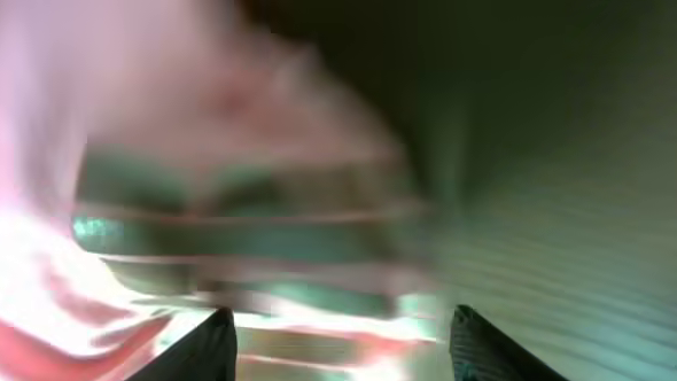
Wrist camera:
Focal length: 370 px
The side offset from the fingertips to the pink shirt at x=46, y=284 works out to 102 mm to the left.
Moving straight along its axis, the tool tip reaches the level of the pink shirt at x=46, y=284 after 32 mm.
